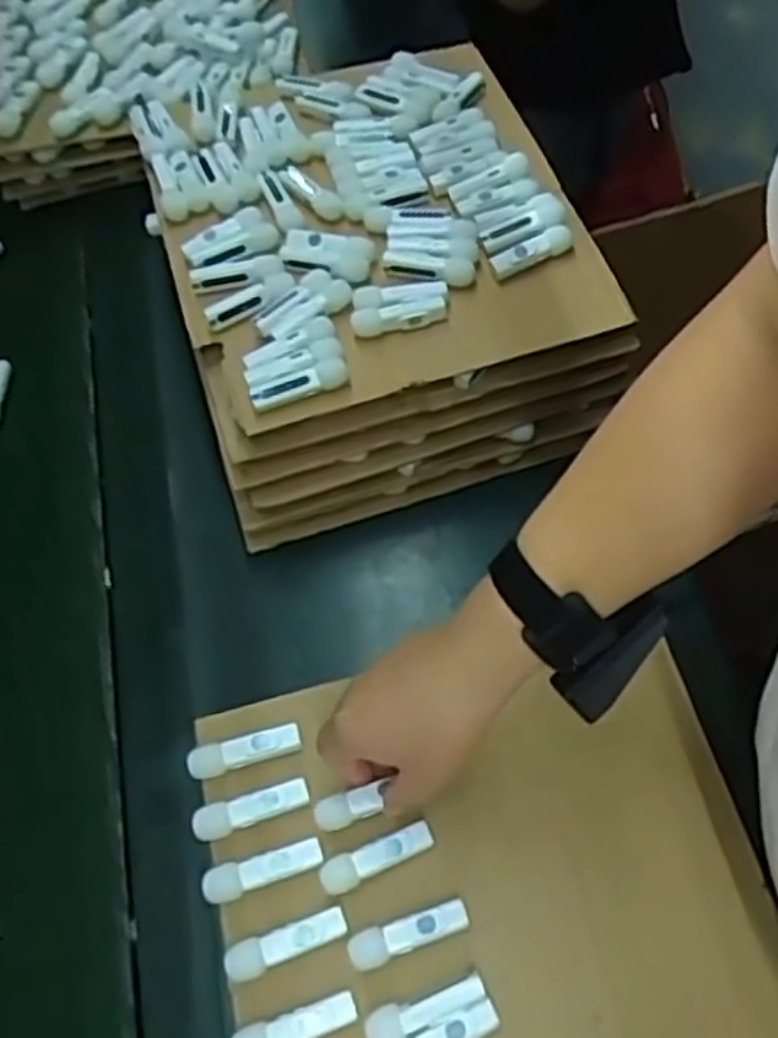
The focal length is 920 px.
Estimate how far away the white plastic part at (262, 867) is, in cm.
51.6
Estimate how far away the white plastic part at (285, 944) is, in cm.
49.9
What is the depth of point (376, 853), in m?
0.517
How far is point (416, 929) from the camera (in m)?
0.497
